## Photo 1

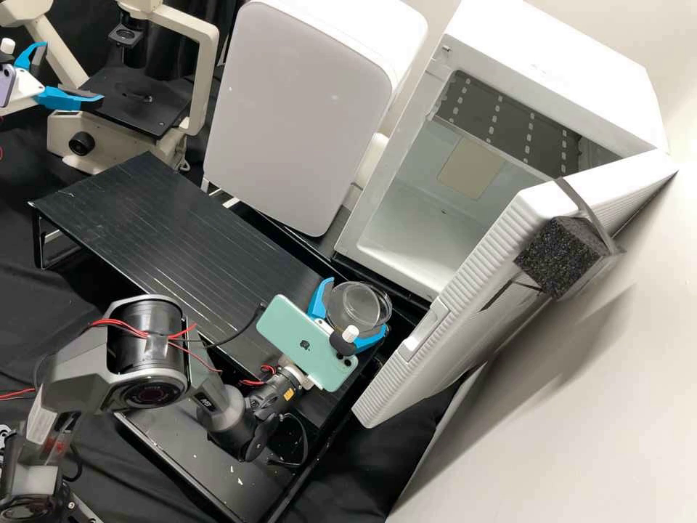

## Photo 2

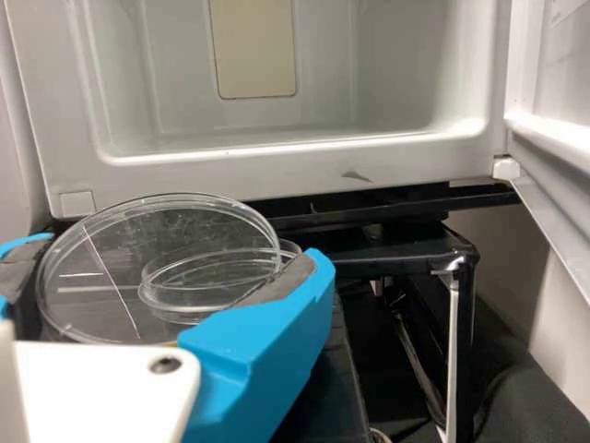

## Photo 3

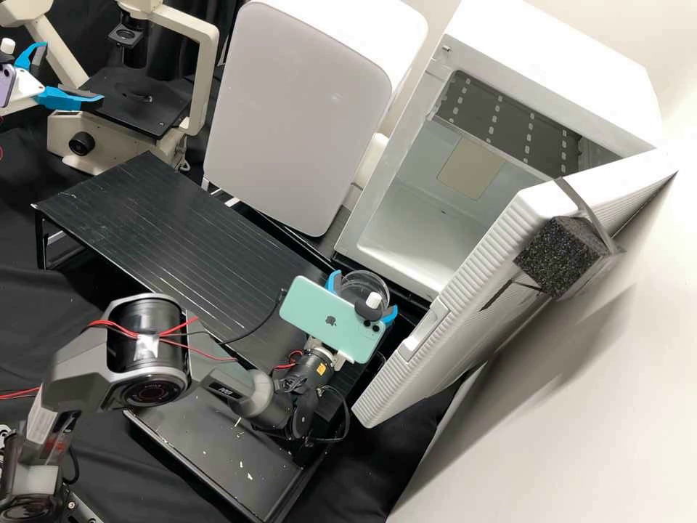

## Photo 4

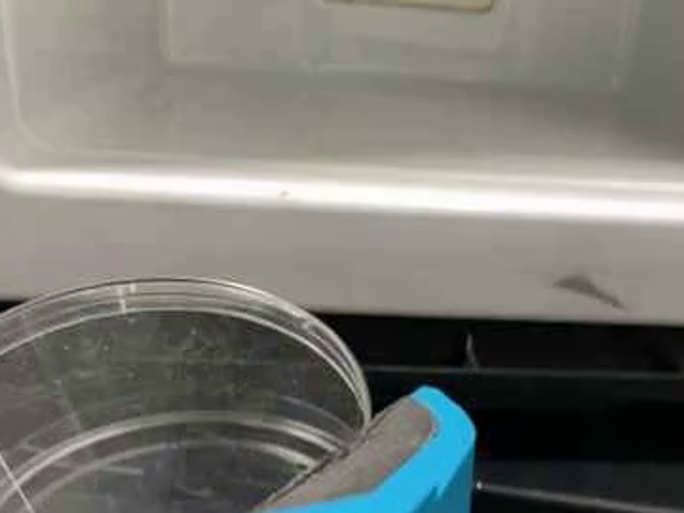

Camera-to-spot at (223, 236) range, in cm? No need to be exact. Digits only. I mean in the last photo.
24
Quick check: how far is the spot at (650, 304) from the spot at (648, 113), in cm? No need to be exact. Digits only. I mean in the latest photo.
23
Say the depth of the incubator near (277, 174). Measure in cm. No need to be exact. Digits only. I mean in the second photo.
29
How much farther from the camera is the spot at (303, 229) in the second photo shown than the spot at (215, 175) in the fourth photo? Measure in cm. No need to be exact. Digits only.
5
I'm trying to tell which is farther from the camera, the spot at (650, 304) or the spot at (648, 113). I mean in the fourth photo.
spot at (648, 113)
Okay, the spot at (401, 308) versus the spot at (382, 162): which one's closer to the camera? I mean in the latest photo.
spot at (401, 308)
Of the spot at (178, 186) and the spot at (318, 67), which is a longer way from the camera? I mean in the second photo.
spot at (318, 67)
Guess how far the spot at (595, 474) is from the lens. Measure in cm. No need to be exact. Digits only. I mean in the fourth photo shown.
24
